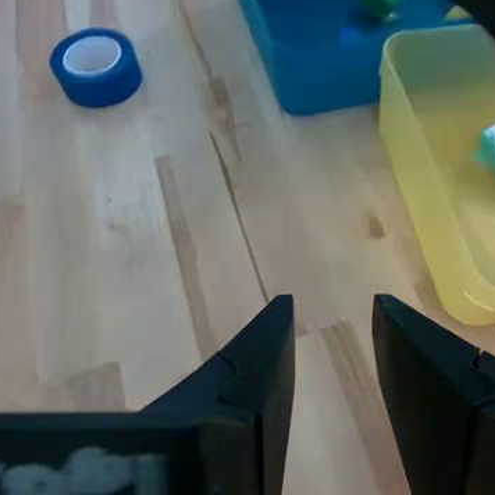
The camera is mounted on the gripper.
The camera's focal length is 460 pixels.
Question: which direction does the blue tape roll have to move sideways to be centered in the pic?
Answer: right

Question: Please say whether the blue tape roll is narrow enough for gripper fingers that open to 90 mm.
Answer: yes

